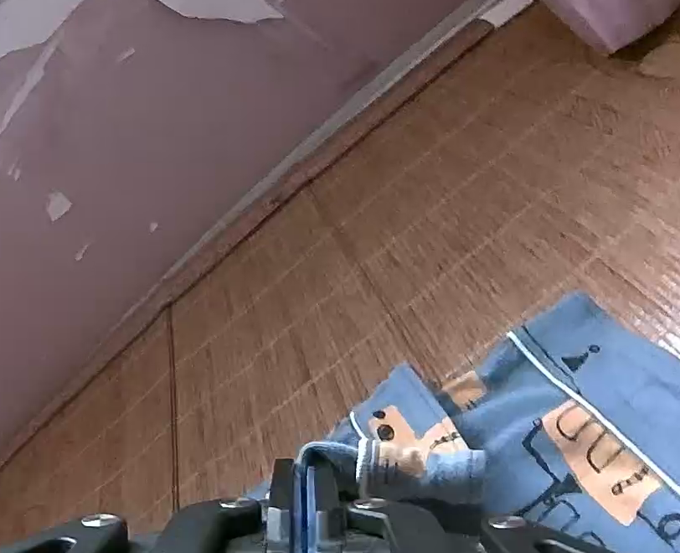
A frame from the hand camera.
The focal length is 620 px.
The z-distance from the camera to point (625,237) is 28.6 cm.
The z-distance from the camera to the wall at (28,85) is 54.0 cm.
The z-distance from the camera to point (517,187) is 36.5 cm.
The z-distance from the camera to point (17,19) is 51.0 cm.
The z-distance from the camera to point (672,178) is 29.1 cm.
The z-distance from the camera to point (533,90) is 42.3 cm.
